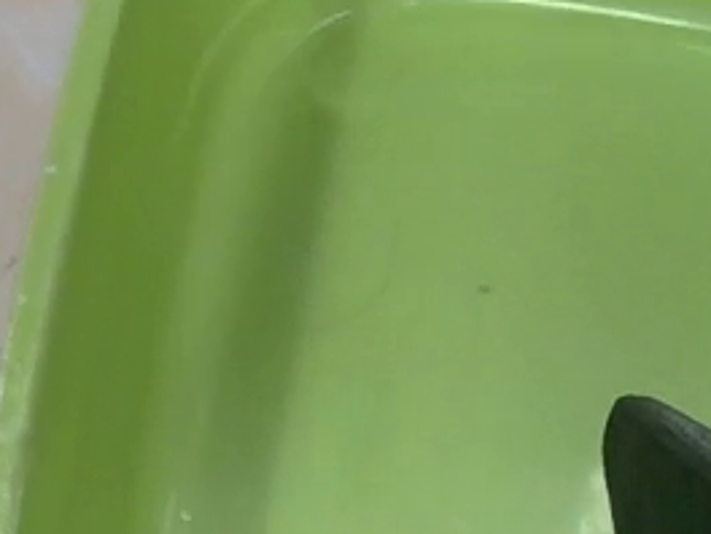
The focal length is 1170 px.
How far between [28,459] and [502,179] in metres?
0.149

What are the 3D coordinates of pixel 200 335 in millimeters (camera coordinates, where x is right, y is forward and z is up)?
(-42, 312, -18)

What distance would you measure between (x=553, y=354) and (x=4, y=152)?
15.9 cm

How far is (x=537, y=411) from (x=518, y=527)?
0.031 meters

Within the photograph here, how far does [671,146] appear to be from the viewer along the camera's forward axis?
31.9 centimetres

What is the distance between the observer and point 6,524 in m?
0.232

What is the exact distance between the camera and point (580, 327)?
31.6 centimetres

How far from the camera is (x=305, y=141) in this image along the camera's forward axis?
316mm

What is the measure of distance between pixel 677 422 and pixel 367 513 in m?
0.189

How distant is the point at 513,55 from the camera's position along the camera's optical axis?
31.9 cm

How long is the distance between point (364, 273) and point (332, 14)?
0.232ft

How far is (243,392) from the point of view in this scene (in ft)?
1.026

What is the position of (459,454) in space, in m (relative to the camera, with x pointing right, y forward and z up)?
(0.027, 0.314, -0.050)

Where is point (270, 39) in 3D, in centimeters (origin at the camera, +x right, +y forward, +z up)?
(-2.3, 31.2, 6.1)

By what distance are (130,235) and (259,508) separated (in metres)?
0.086

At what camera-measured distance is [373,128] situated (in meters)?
0.317

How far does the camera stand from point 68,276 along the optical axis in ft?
0.788

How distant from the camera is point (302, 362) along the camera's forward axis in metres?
0.314
